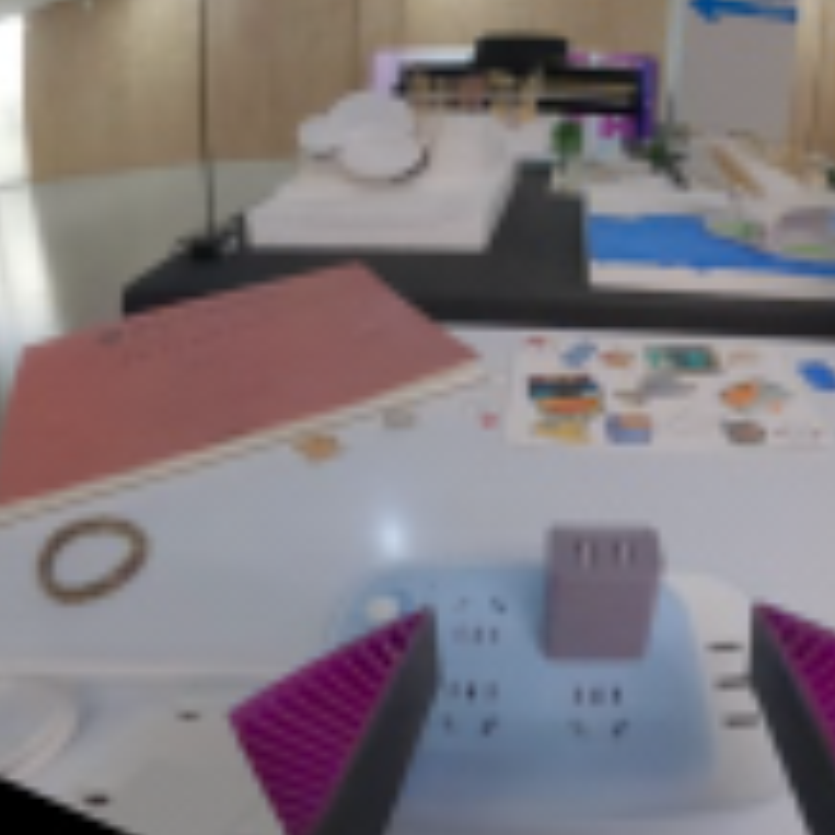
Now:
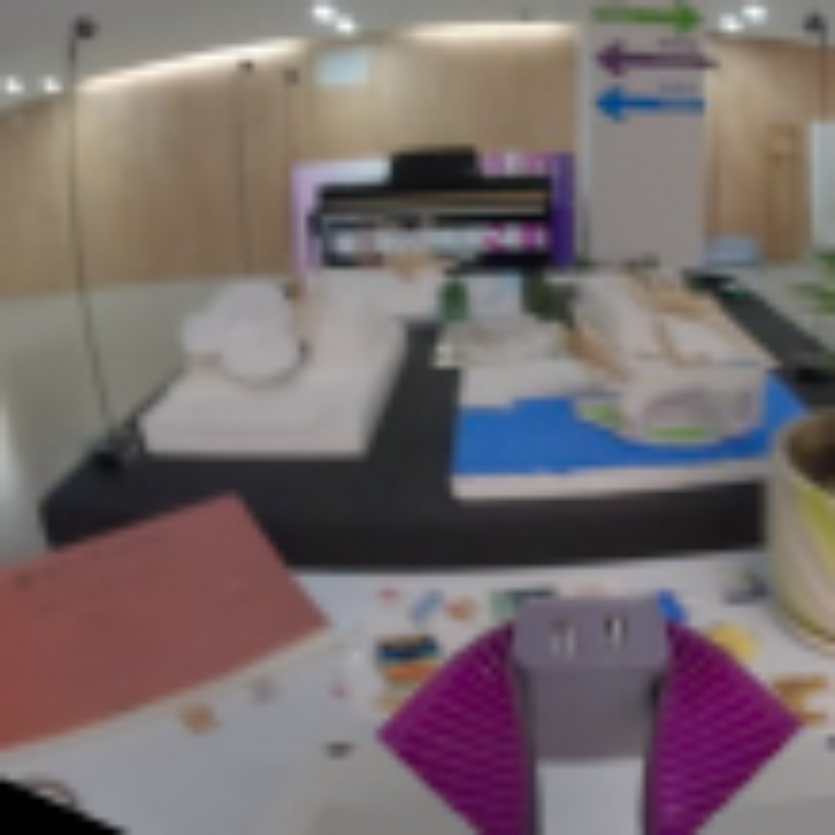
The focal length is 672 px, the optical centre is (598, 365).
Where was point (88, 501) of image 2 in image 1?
[178, 286]
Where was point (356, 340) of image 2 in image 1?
[477, 154]
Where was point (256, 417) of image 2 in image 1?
[375, 210]
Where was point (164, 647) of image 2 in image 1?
[280, 380]
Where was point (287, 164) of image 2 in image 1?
[368, 49]
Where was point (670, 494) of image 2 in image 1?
[803, 302]
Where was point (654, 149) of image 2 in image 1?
[746, 53]
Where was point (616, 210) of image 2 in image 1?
[703, 109]
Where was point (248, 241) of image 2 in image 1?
hidden
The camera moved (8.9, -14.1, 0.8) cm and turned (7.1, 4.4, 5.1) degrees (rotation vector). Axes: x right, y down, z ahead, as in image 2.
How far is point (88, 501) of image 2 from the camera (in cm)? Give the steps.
Match in image 1: (178, 286)
Lens distortion: too large to triangulate
Estimated depth ≈ 65.7 cm
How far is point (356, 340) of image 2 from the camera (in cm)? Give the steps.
Match in image 1: (477, 154)
Lens distortion: too large to triangulate
Estimated depth ≈ 101.1 cm
